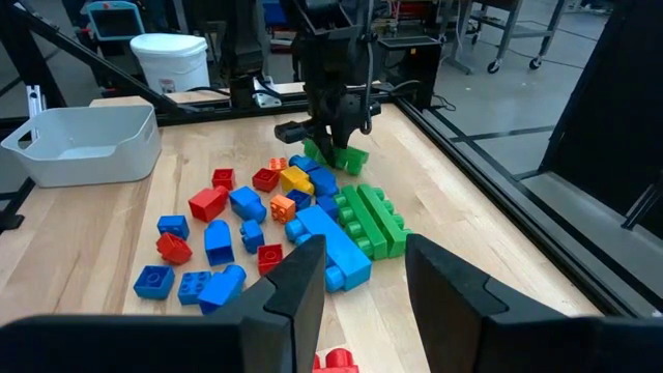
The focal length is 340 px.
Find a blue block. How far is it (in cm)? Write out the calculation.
Position in the image: (152, 285)
Endpoints: (136, 279), (172, 283)
Size in pixels = √((172 - 136)² + (283 - 279)²) = 36 px
Actual size ≈ 4.0 cm
Depth = focal length × actual size / size in pixels = 340 × 4.0 / 36 = 37.8 cm
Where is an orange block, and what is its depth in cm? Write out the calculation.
Position in the image: (282, 205)
Endpoints: (283, 196), (283, 223)
Size in pixels = 223 - 196 = 27 px
Actual size ≈ 3.9 cm
Depth = focal length × actual size / size in pixels = 340 × 3.9 / 27 = 49.1 cm
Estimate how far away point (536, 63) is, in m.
3.595
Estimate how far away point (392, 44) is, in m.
2.426
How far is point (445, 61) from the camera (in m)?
3.747
